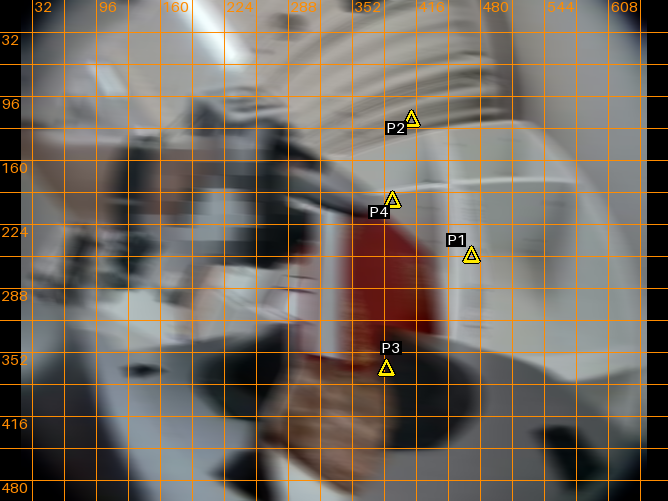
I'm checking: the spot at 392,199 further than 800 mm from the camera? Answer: No.
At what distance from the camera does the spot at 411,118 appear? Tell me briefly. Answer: Roughly 802 mm.
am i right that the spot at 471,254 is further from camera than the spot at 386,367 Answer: Yes.
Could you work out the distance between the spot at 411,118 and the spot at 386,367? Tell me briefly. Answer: It's about 1239 mm.
